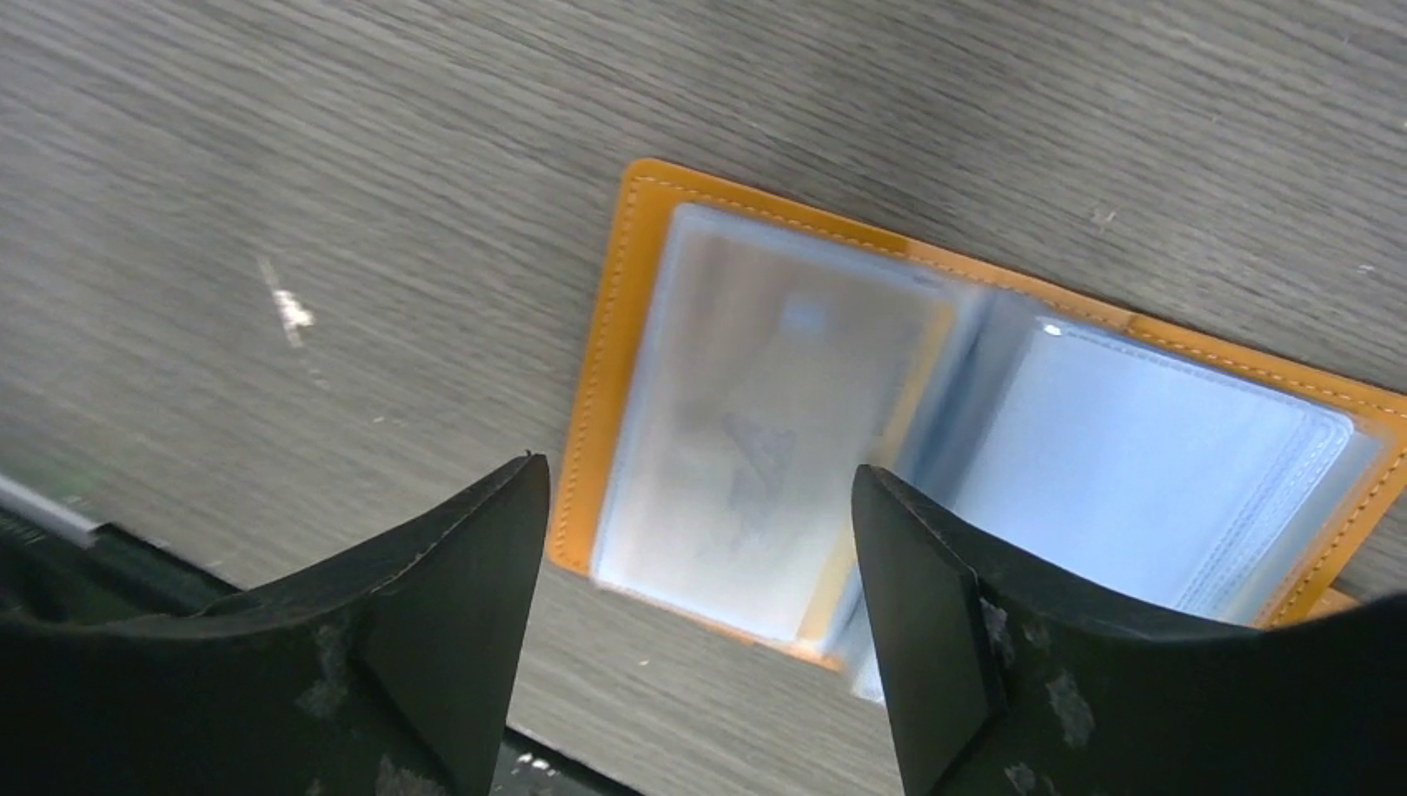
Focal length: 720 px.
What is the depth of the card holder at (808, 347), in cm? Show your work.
Physical span ≈ 16.2 cm
Opposite edges: (584, 362), (1321, 596)
Apparent span = √((1321 - 584)² + (596 - 362)²) = 773 px
Depth = focal length · physical span / apparent span = 720 · 16.2 / 773 = 15.1 cm
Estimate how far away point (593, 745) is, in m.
0.212
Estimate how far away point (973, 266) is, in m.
0.140
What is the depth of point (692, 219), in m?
0.149
